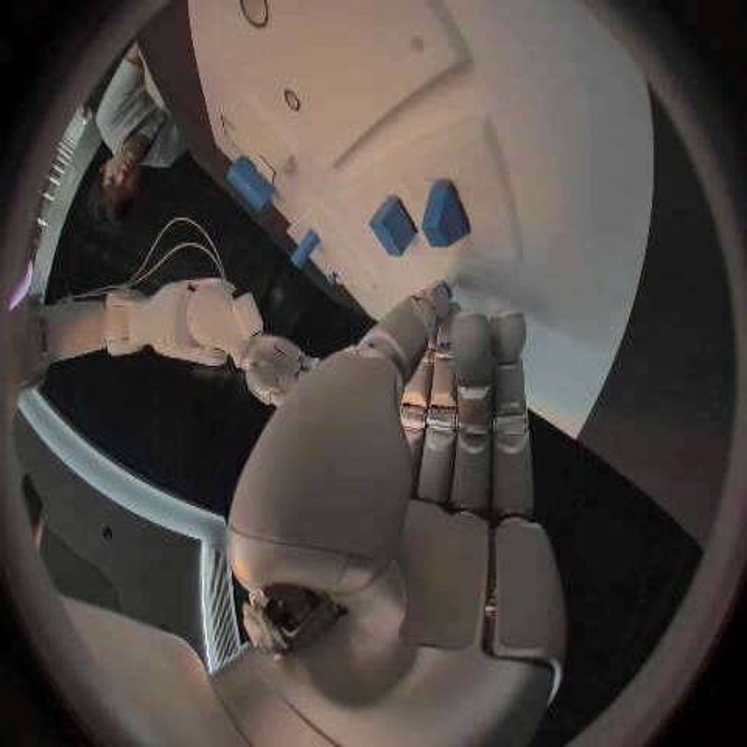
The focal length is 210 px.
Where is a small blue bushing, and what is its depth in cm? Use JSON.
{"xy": [392, 226], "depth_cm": 9.7}
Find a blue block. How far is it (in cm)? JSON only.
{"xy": [444, 221], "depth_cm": 7.0}
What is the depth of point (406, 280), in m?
0.174
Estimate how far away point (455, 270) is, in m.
0.115
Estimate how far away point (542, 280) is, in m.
0.073
